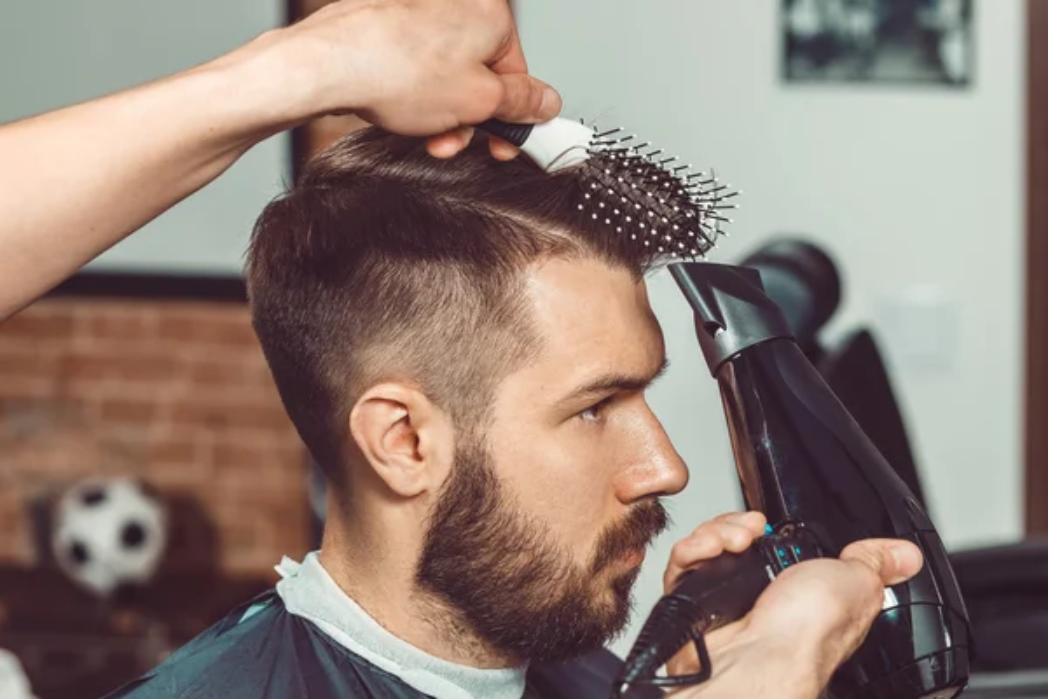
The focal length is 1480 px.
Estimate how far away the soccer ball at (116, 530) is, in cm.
354.5
